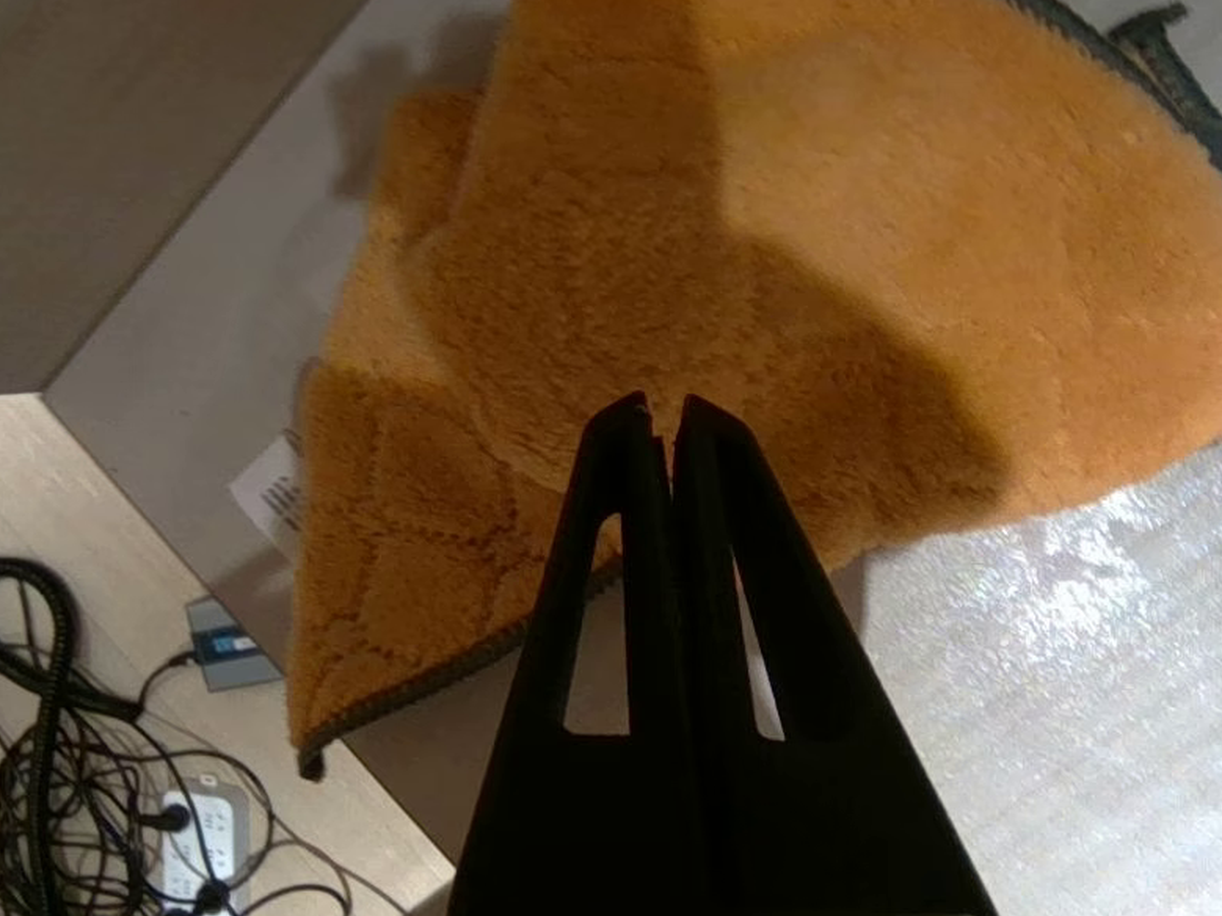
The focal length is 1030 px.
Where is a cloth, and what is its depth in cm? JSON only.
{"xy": [821, 253], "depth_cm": 15.8}
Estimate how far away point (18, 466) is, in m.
1.06
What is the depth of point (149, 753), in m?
1.10
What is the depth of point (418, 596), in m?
0.21
